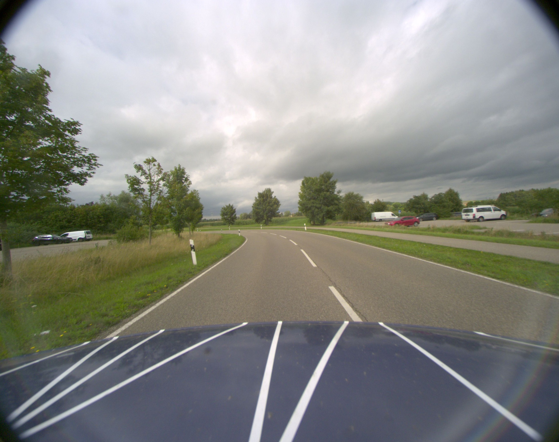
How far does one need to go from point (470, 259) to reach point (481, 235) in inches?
342

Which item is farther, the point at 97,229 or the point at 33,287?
the point at 97,229

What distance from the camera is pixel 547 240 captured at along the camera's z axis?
1048 cm

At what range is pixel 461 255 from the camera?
857 centimetres

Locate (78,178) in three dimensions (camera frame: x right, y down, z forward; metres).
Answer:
(-6.99, -1.56, 6.78)

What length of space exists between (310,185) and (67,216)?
47421mm

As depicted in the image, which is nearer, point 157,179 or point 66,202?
point 66,202

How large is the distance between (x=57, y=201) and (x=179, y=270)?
16.9 ft

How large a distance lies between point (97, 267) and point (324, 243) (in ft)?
37.7

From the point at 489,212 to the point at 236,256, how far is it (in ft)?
111

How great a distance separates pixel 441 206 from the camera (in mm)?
38749

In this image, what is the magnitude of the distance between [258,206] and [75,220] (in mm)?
38648

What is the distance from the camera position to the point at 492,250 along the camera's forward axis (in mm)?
8992

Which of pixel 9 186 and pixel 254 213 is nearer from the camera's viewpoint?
pixel 9 186

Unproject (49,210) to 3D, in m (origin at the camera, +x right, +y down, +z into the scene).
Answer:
(-7.36, -0.42, 6.25)

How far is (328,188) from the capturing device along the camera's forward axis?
39231mm

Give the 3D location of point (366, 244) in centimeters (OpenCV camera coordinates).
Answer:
(501, 123, 1138)

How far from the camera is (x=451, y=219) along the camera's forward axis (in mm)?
33875

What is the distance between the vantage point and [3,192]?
522 centimetres

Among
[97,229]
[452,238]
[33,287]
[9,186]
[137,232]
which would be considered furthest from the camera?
[97,229]

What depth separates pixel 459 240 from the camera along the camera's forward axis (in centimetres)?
1242

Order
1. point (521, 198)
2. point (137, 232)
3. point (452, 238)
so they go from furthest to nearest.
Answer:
1. point (521, 198)
2. point (137, 232)
3. point (452, 238)

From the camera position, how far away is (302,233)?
910 inches
